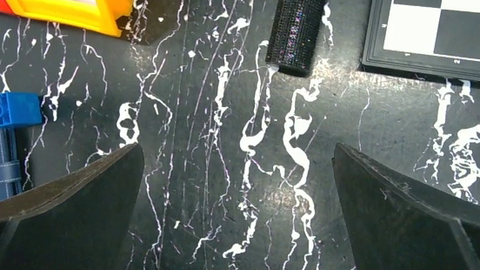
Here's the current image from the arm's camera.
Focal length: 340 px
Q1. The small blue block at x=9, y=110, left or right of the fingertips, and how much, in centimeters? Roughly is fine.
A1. left 23 cm

